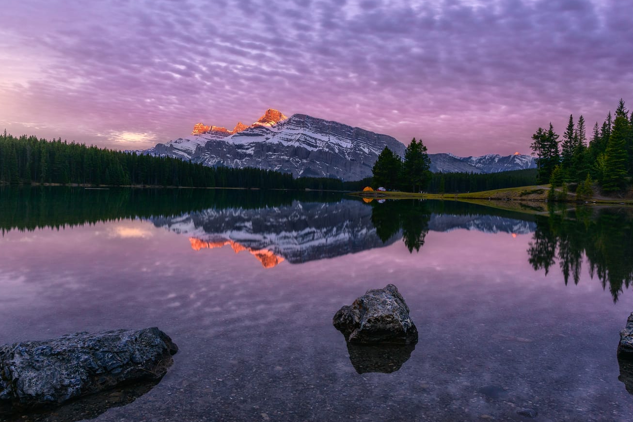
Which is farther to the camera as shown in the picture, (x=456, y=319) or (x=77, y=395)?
(x=456, y=319)

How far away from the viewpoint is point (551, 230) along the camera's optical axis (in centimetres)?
3806

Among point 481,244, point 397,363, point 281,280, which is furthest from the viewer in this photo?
point 481,244

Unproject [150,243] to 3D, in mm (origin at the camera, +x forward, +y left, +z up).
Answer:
(26983, 11272, -2250)

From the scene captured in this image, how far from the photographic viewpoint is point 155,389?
28.7ft

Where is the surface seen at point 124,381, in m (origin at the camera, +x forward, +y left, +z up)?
(8.98, 4.32, -3.85)

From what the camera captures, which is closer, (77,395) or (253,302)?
(77,395)

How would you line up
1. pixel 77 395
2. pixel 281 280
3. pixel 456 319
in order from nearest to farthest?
1. pixel 77 395
2. pixel 456 319
3. pixel 281 280

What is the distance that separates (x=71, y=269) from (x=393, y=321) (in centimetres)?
1595

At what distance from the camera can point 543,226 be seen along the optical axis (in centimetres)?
4225

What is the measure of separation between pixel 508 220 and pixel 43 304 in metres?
49.8

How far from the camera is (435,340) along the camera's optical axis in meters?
11.5

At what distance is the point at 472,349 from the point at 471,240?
22580mm

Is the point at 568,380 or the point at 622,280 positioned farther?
the point at 622,280

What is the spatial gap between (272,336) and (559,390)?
724cm

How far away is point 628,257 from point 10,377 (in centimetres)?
3052

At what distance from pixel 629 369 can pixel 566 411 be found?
3501 mm

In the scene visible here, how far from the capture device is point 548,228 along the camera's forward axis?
40.2 meters

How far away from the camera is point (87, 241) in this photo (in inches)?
1072

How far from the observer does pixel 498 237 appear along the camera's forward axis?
33923mm

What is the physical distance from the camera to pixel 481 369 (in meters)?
9.69

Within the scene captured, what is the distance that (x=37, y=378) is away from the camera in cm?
823

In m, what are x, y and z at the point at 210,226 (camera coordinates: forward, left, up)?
(38.51, 10.37, -1.47)
